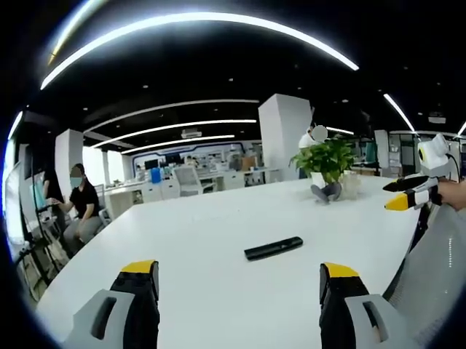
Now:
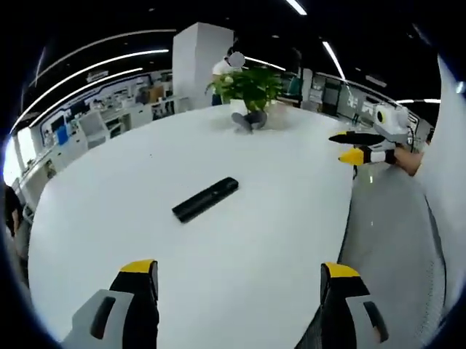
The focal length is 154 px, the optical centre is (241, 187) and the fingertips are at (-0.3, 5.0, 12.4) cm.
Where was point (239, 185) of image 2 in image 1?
[303, 243]
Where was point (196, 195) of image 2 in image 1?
[266, 245]
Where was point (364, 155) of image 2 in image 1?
[408, 198]
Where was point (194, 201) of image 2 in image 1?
[263, 249]
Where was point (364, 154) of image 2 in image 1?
[408, 197]
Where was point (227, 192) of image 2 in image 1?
[292, 246]
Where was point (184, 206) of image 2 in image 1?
[254, 250]
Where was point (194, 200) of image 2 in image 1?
[264, 248]
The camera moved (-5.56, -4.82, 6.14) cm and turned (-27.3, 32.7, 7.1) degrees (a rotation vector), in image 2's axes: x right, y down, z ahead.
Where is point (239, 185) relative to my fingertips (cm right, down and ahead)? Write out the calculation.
Match in image 1: (303, 243)
Lens distortion: too large to triangulate
Estimated depth: about 34.8 cm
Right of the camera: about -0.5 cm
Down from the camera: about -0.7 cm
Offset = (right, down, depth) - fingertips = (-0.5, -0.7, 34.8) - (-0.3, 5.0, 12.4) = (-0.2, -5.7, 22.4) cm
Would closing now pinch that exact spot? no
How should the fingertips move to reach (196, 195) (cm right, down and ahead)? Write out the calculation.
Match in image 1: (266, 245)
Lens distortion: too large to triangulate
Estimated depth: about 29.8 cm
Right of the camera: about -8.9 cm
Down from the camera: about 1.5 cm
Offset = (right, down, depth) - fingertips = (-8.9, 1.5, 29.8) - (-0.3, 5.0, 12.4) = (-8.6, -3.5, 17.4) cm
Would closing now pinch that exact spot? no
